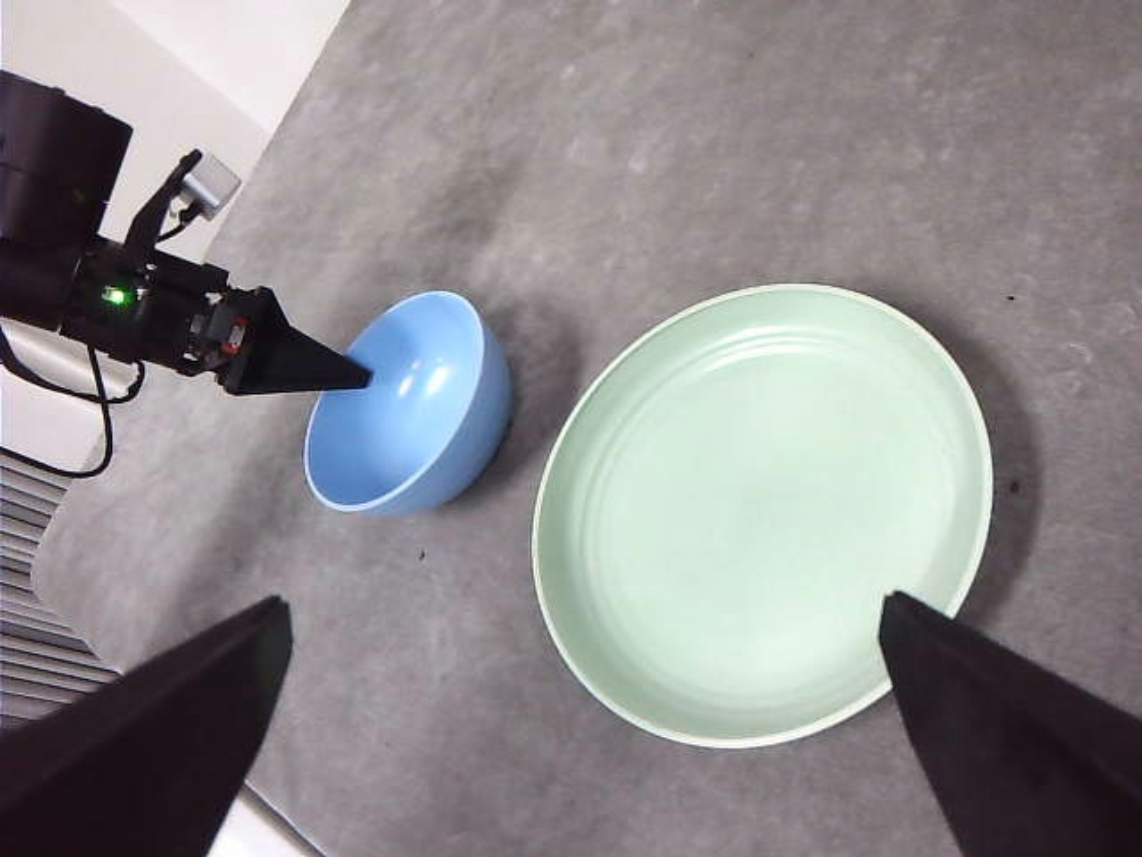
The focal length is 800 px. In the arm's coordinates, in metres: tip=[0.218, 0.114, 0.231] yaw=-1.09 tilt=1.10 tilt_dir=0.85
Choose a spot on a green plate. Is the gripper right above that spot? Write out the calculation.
Green plate: at (766, 509)
Going straight down, the gripper lands at: (953, 818)
Offset right in the picture ≈ -0.042 m
Offset up in the picture ≈ 0.120 m
Picture right, in the arm's axes = (cos(yaw), sin(yaw)) = (cos(-1.09), sin(-1.09)) = (0.462, -0.887)
Picture up, in the arm's axes = (-sin(yaw), cos(yaw)) = (0.887, 0.462)
Move = offset right * picture right + offset up * picture up = -0.042 * (0.462, -0.887) + 0.120 * (0.887, 0.462) = (0.087, 0.093) m
New position = tip + move = (0.218, 0.114) + (0.087, 0.093) = (0.305, 0.207) m
Distance to move = sqrt(0.087^2 + 0.093^2) = 0.127 m
Lined up (within 0.02 m)? 0.127 >= 0.02, so no
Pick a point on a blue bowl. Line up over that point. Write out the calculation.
Blue bowl: at (420, 420)
Going straight down, the gripper lands at: (953, 818)
Offset right in the picture ≈ -0.245 m
Offset up in the picture ≈ 0.236 m
Picture right, in the arm's axes = (cos(yaw), sin(yaw)) = (cos(-1.09), sin(-1.09)) = (0.462, -0.887)
Picture up, in the arm's axes = (-sin(yaw), cos(yaw)) = (0.887, 0.462)
Move = offset right * picture right + offset up * picture up = -0.245 * (0.462, -0.887) + 0.236 * (0.887, 0.462) = (0.096, 0.326) m
New position = tip + move = (0.218, 0.114) + (0.096, 0.326) = (0.314, 0.440) m
Distance to move = sqrt(0.096^2 + 0.326^2) = 0.340 m
Lined up before the move (within 0.02 m)? 0.340 >= 0.02, so no
